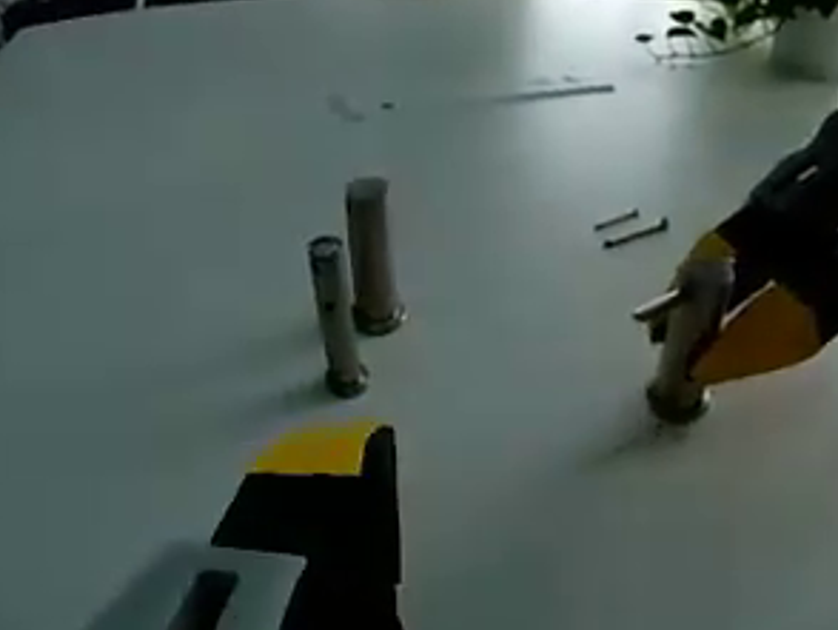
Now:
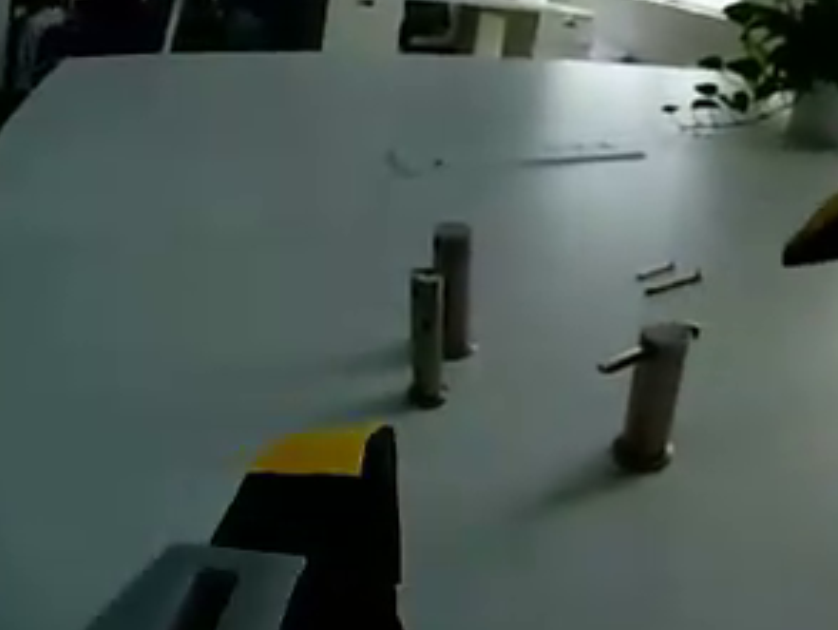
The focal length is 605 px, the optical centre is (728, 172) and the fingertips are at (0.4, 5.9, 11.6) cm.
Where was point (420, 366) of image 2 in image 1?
[332, 350]
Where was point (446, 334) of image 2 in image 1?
[359, 310]
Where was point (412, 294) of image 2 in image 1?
[313, 269]
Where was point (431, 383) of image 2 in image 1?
[347, 368]
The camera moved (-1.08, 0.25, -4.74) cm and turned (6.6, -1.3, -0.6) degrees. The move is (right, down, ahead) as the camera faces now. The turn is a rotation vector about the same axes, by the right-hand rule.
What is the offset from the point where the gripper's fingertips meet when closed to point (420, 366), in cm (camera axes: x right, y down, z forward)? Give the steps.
Match in image 1: (332, 350)
Lens distortion: too large to triangulate
Depth ≈ 22.2 cm
Right of the camera ≈ -13.0 cm
Down from the camera ≈ 8.2 cm
Offset = (right, down, depth) − fingertips = (-13.0, 8.2, 22.2) − (0.4, 5.9, 11.6) = (-13.4, 2.3, 10.6) cm
Would closing now pinch that exact spot? no
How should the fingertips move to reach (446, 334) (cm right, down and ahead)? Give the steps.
Match in image 1: (359, 310)
Lens distortion: too large to triangulate
Depth ≈ 26.1 cm
Right of the camera ≈ -13.6 cm
Down from the camera ≈ 7.8 cm
Offset = (right, down, depth) − fingertips = (-13.6, 7.8, 26.1) − (0.4, 5.9, 11.6) = (-14.0, 1.9, 14.5) cm
Would closing now pinch that exact spot? no
